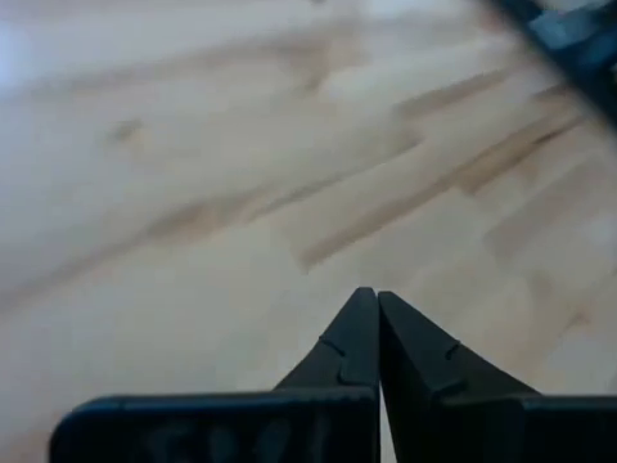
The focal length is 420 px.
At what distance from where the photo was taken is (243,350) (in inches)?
8.26

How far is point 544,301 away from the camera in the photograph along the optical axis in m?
0.29

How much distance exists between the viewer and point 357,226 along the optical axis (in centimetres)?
26.8

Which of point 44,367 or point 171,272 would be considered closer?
point 44,367

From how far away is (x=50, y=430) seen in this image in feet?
0.57

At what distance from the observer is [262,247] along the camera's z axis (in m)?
0.24

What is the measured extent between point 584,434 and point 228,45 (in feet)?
1.06

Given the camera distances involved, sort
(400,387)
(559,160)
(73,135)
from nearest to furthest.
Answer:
(400,387), (73,135), (559,160)

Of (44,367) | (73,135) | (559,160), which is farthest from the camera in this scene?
(559,160)

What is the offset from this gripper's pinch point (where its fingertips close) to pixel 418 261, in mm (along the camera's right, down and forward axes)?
(54, 0, 162)

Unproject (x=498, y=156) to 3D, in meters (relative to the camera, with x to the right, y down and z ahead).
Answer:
(0.166, -0.066, 0.352)

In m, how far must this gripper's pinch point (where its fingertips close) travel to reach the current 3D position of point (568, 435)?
0.07

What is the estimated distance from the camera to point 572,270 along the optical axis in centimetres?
31.4

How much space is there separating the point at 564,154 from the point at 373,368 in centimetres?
41.6

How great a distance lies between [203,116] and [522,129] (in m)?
0.30

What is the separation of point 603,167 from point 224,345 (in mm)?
413

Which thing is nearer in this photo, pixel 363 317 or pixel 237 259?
pixel 363 317

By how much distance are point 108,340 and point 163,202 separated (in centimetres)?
7.7

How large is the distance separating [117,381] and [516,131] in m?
0.38

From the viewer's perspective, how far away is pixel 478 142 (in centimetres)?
35.3

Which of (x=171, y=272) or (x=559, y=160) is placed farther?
(x=559, y=160)

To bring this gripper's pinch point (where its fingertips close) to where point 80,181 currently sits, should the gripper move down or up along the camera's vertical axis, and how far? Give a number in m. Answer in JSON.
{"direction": "up", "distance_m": 0.046}

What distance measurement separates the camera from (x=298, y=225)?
25.5 cm

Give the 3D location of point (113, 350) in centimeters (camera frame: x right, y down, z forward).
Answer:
(-8.7, 5.3, 19.3)

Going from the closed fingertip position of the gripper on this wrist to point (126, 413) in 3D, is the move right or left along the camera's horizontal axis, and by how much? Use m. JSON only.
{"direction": "left", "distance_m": 0.035}

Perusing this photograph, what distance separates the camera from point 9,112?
232 mm

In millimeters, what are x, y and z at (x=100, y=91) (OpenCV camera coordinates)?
(-122, -82, 256)
